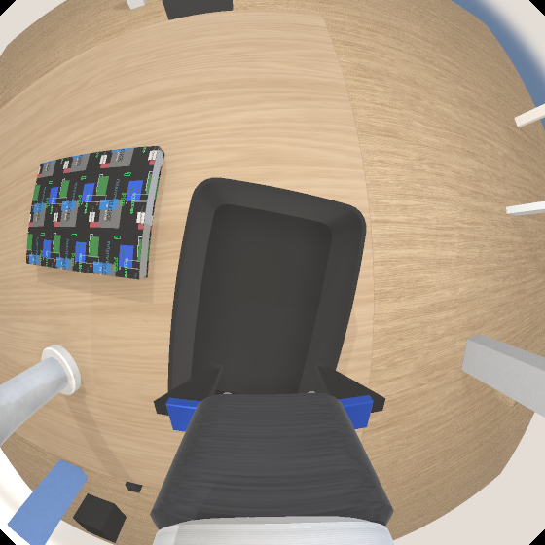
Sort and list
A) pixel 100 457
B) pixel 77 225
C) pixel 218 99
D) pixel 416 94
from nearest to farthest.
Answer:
pixel 77 225 < pixel 218 99 < pixel 100 457 < pixel 416 94

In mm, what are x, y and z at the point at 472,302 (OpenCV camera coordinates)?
(1410, 209, 1210)

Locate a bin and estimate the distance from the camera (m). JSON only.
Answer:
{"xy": [263, 287], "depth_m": 0.277}

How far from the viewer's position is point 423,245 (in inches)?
45.15

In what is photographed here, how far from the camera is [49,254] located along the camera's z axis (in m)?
0.23

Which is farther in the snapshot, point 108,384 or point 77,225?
point 108,384

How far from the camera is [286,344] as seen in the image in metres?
0.28

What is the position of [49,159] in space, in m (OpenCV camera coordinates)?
(-0.392, -0.199, 0.238)

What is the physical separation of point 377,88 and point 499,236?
1.45 metres

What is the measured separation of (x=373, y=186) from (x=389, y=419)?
148.2 cm

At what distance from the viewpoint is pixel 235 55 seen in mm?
252

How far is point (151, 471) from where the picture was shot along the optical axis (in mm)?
288

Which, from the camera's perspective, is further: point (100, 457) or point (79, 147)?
point (100, 457)

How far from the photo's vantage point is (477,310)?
48.05 inches

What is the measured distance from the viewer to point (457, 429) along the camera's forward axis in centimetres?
131.5

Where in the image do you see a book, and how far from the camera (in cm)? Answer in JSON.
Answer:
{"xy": [95, 212], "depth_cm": 23.3}

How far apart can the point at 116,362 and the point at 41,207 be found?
26.9 cm

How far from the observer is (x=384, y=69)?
1056 millimetres

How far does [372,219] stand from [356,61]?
1147mm
